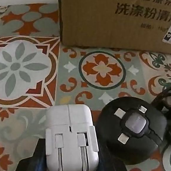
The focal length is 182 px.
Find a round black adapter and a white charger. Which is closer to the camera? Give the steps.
Round black adapter: at (133, 130), depth ≈ 12.4 cm
White charger: at (71, 142), depth ≈ 9.9 cm
Depths: 9.9 < 12.4
Closer to the camera: white charger
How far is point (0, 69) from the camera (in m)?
0.19
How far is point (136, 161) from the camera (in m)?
0.12
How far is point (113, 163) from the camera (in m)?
0.09
